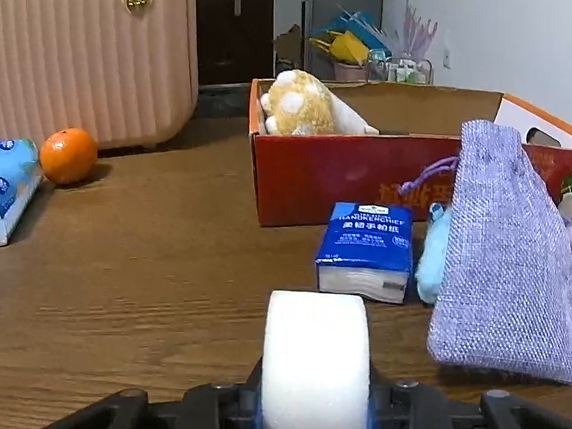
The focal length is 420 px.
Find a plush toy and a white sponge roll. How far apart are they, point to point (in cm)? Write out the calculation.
Plush toy: pixel (300, 105), depth ~ 32.7 cm
White sponge roll: pixel (316, 356), depth ~ 11.3 cm
Gap in the image plane ~ 15.5 cm
Depth gap = 32.7 - 11.3 = 21.4 cm
Straight-line distance = sqrt(gap in the image plane**2 + depth gap**2) = sqrt(15.5**2 + 21.4**2) = 26.4 cm
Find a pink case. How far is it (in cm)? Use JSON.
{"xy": [89, 43], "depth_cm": 35.3}
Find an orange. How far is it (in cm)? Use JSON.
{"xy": [67, 156], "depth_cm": 35.1}
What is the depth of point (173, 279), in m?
0.251
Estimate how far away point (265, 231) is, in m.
0.302
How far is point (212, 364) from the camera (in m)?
0.198
